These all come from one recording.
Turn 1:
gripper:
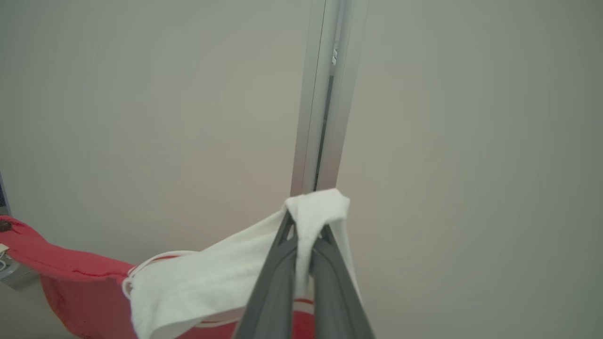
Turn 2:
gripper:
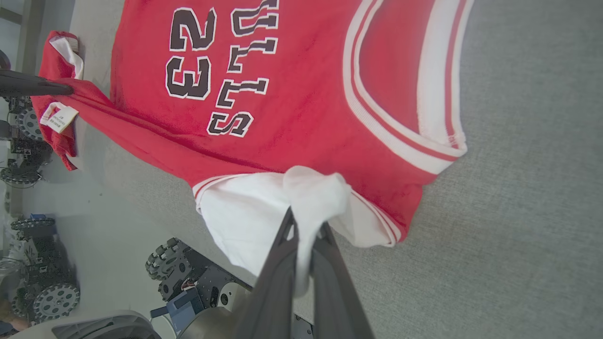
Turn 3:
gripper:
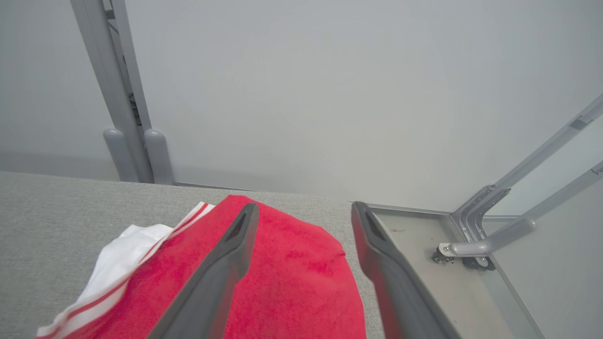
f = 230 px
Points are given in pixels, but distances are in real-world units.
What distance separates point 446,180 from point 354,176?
304 millimetres
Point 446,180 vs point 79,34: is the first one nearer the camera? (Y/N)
N
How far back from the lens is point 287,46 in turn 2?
187 millimetres
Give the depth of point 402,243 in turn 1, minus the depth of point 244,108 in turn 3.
-136 millimetres
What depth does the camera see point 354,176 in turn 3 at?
682 millimetres
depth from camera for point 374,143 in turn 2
158 millimetres
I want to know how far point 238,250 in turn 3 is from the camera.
82 millimetres
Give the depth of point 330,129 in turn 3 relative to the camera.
546 millimetres
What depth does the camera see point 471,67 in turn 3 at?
450 millimetres
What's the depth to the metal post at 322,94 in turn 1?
352 millimetres
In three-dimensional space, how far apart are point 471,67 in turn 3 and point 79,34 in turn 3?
698 millimetres
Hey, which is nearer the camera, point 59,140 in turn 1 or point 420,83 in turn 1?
point 420,83 in turn 1
